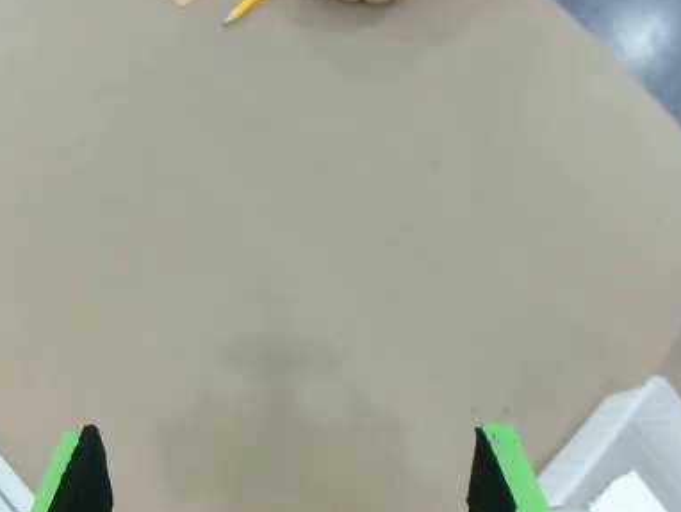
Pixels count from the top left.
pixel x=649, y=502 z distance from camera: 453 mm
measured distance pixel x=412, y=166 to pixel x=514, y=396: 190 mm
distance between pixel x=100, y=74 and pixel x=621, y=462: 517 mm
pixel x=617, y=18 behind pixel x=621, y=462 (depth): 1137 mm
